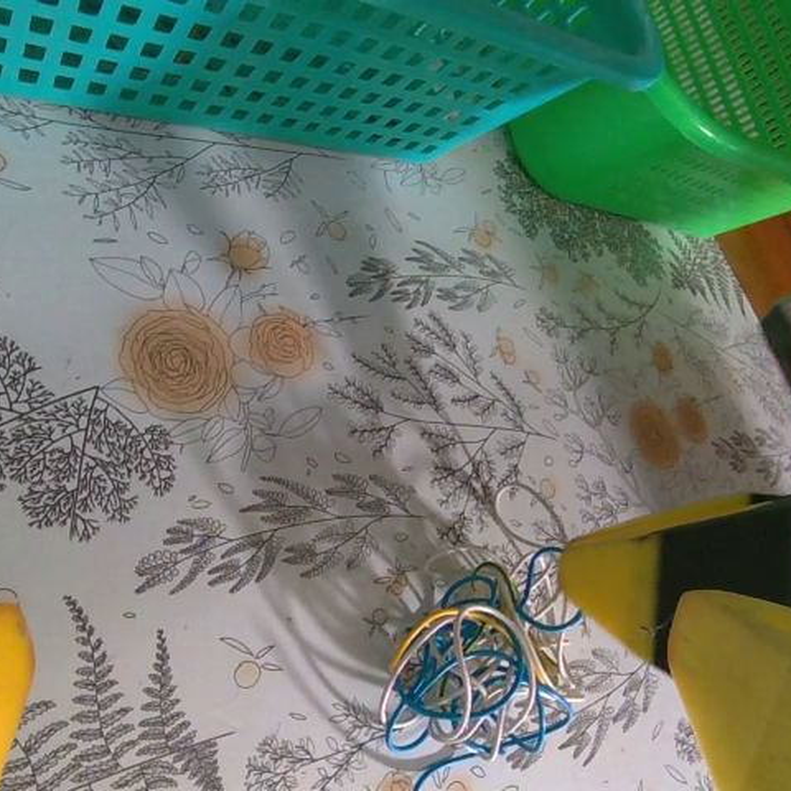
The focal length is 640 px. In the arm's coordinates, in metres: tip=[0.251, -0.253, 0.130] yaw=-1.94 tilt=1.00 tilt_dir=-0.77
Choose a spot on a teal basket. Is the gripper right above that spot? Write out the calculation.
Teal basket: at (384, 78)
Where the gripper would land: (142, 662)
Gap right in the image ≈ 0.046 m
Gap up in the image ≈ 0.192 m
Image right, in the arm's axes = (cos(yaw), sin(yaw)) = (cos(-1.94), sin(-1.94)) = (-0.361, -0.933)
Image up, in the arm's axes = (-sin(yaw), cos(yaw)) = (0.933, -0.361)
Move = gap right × image right + gap up × image up = 0.046 × (-0.361, -0.933) + 0.192 × (0.933, -0.361) = (0.163, -0.112) m
Target = tip + move = (0.251, -0.253) + (0.163, -0.112) = (0.414, -0.365) m
Distance to move = √(0.163² + (-0.112)²) = 0.198 m
Lined up (within 0.02 m)? 0.198 ≥ 0.02, so no
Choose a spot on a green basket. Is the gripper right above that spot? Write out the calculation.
Green basket: at (739, 139)
Where the gripper would land: (142, 662)
Gap right in the image ≈ 0.212 m
Gap up in the image ≈ 0.213 m
Image right, in the arm's axes = (cos(yaw), sin(yaw)) = (cos(-1.94), sin(-1.94)) = (-0.361, -0.933)
Image up, in the arm's axes = (-sin(yaw), cos(yaw)) = (0.933, -0.361)
Move = gap right × image right + gap up × image up = 0.212 × (-0.361, -0.933) + 0.213 × (0.933, -0.361) = (0.122, -0.275) m
Target = tip + move = (0.251, -0.253) + (0.122, -0.275) = (0.373, -0.528) m
Distance to move = √(0.122² + (-0.275)²) = 0.301 m
Lined up (within 0.02 m)? 0.301 ≥ 0.02, so no
